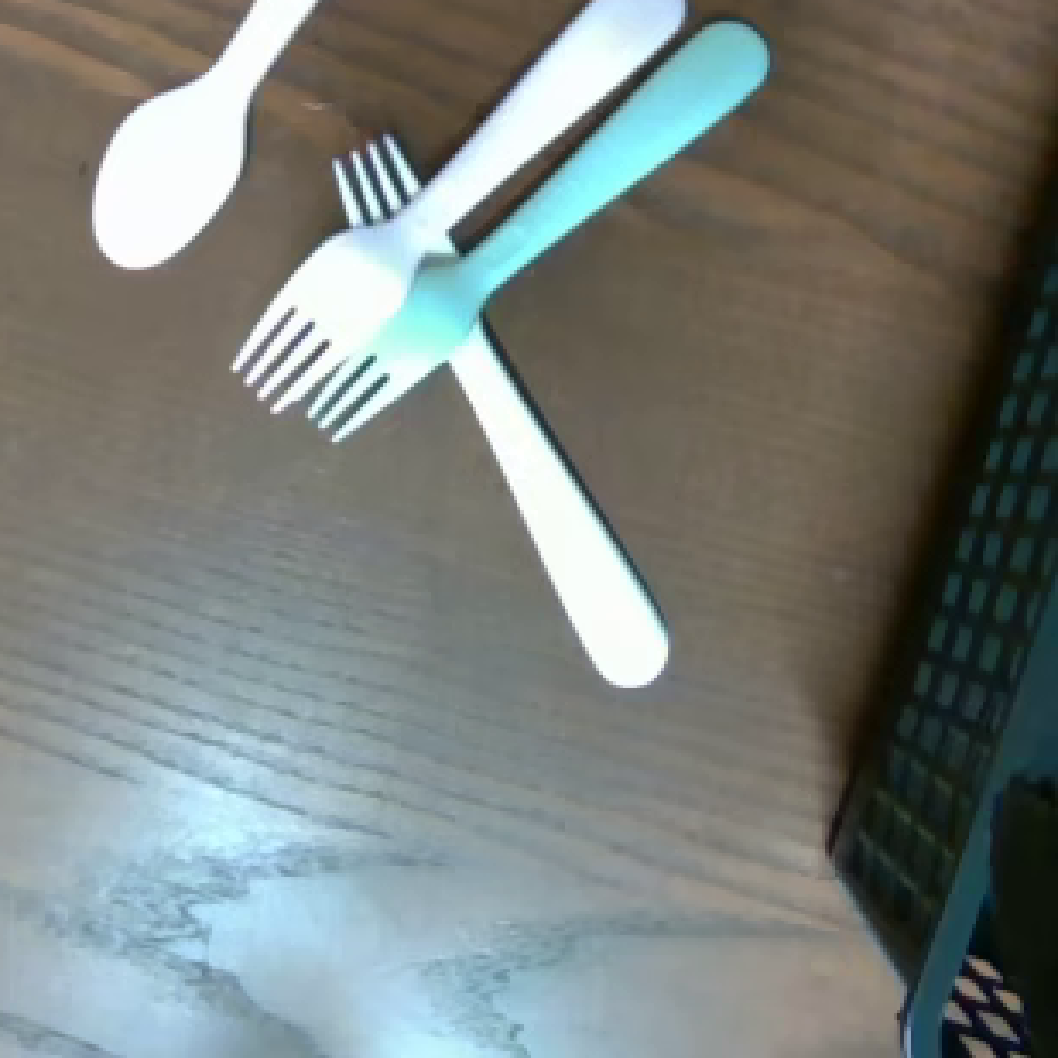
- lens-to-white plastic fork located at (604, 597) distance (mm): 305
